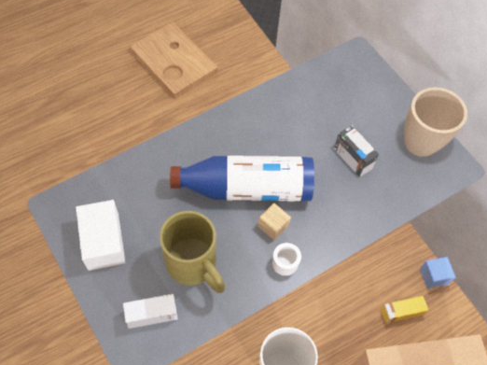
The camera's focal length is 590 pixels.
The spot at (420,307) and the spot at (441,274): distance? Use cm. roughly 5.0 cm
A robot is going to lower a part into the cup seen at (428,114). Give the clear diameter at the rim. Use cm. roughly 6.4 cm
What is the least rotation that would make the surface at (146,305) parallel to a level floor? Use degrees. roughly 0 deg
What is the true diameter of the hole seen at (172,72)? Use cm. roughly 3.0 cm
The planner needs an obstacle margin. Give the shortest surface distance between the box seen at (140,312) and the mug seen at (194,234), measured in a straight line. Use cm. roughly 2.4 cm
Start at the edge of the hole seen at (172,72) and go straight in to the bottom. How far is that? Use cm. roughly 0.7 cm
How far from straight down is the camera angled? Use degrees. roughly 29 deg
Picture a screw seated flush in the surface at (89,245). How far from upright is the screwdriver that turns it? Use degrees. roughly 0 deg
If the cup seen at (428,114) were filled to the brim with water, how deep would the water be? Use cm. roughly 7.3 cm
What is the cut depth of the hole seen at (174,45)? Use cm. roughly 0.7 cm
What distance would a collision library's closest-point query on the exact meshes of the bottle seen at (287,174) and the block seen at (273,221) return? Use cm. roughly 0.7 cm
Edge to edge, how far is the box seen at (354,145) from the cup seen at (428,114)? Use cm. roughly 5.3 cm
